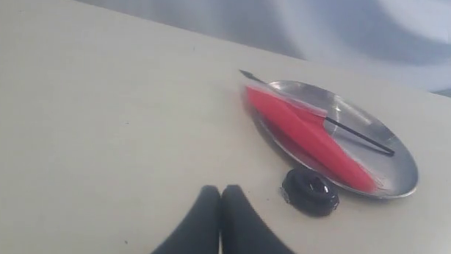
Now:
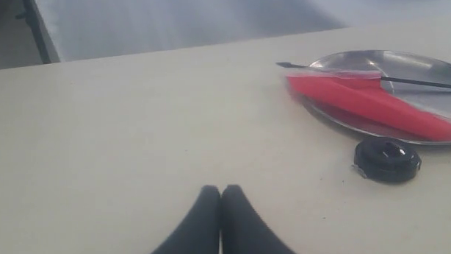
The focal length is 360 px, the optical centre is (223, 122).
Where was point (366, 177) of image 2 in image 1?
[289, 202]
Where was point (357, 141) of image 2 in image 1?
[290, 167]
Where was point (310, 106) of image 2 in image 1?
[258, 121]
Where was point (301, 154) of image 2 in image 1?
[238, 163]
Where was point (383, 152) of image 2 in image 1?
[310, 185]
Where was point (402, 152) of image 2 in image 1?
[326, 189]
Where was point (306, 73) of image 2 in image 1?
[264, 90]
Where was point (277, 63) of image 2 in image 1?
[240, 71]
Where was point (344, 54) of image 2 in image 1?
[301, 84]
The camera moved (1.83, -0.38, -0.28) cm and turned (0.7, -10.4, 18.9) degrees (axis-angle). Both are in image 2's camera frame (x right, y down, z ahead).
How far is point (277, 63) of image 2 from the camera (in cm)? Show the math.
Same point in image 1: (240, 71)
Lens distortion: small
Without the rotation = (240, 71) rotated by (-0.7, 10.4, -18.9) degrees = (288, 61)
Parallax in x = 288 - 277 = 11 px
Pixels from centre = 288 - 223 = 65 px
Depth = (focal length · move right - pixels from centre · move ahead) / parallax = (360 · 1.83 - 65 · (-0.28)) / 11 = (658.8 - (-18.2)) / 11 = 677 / 11 = 61.5 cm
